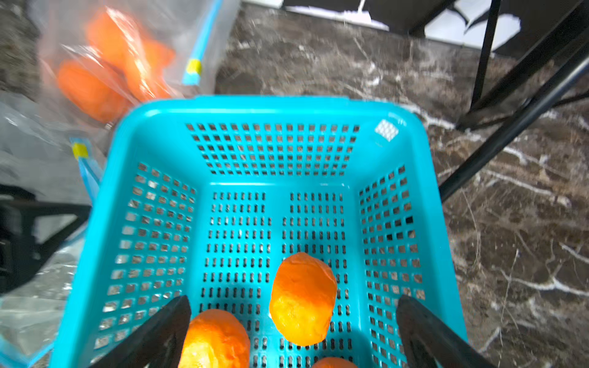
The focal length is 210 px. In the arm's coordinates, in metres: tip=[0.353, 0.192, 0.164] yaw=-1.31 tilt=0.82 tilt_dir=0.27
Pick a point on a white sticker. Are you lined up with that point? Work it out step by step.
White sticker: pixel (386, 129)
Where the gripper would land, going straight down: (293, 290)
Gap right in the picture ≈ 0.083 m
Gap up in the picture ≈ 0.128 m
Picture right, in the arm's axes = (cos(yaw), sin(yaw)) = (cos(-1.31), sin(-1.31)) = (0.258, -0.966)
Picture up, in the arm's axes = (-sin(yaw), cos(yaw)) = (0.966, 0.258)
Move = gap right * picture right + gap up * picture up = 0.083 * (0.258, -0.966) + 0.128 * (0.966, 0.258) = (0.145, -0.047) m
New position = tip + move = (0.353, 0.192) + (0.145, -0.047) = (0.498, 0.145) m
Distance to move = sqrt(0.145^2 + (-0.047)^2) = 0.152 m
Lined up (within 0.02 m)? 0.152 >= 0.02, so no
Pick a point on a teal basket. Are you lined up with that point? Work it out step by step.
Teal basket: pixel (271, 102)
Where the gripper would land, going straight down: (293, 290)
Gap right in the picture ≈ -0.021 m
Gap up in the picture ≈ 0.143 m
Picture right, in the arm's axes = (cos(yaw), sin(yaw)) = (cos(-1.31), sin(-1.31)) = (0.258, -0.966)
Picture up, in the arm's axes = (-sin(yaw), cos(yaw)) = (0.966, 0.258)
Move = gap right * picture right + gap up * picture up = -0.021 * (0.258, -0.966) + 0.143 * (0.966, 0.258) = (0.133, 0.057) m
New position = tip + move = (0.353, 0.192) + (0.133, 0.057) = (0.486, 0.249) m
Distance to move = sqrt(0.133^2 + 0.057^2) = 0.145 m
Lined up (within 0.02 m)? 0.145 >= 0.02, so no
